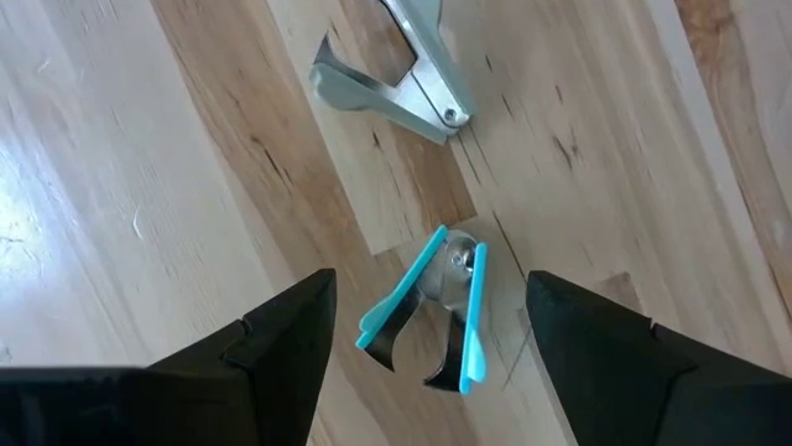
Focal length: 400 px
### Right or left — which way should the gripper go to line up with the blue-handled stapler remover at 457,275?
right

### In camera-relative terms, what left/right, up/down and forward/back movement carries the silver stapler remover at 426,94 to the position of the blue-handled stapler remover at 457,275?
right 1.1 cm, down 6.2 cm, forward 0.6 cm

